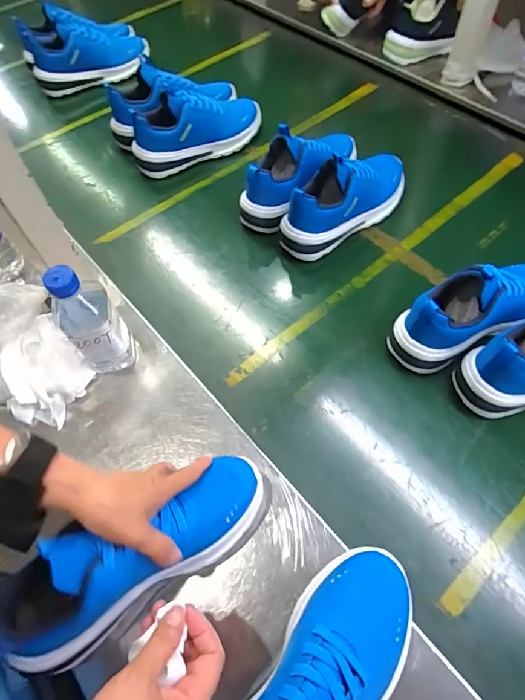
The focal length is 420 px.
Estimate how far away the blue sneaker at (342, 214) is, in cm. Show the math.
Edges: (279, 237), (402, 162)
True span parallel to the image plane ≈ 22.4 cm
Span in the image = √((402 − 279)² + (237 − 162)²) = 144 px
Distance = focal length × true span / span in the image = 420 × 22.4 / 144 = 65.3 cm
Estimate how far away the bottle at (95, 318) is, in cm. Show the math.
Edges: (55, 265), (118, 371)
True span parallel to the image plane ≈ 14.6 cm
Span in the image = √((118 − 55)² + (371 − 265)²) = 123 px
Distance = focal length × true span / span in the image = 420 × 14.6 / 123 = 49.9 cm
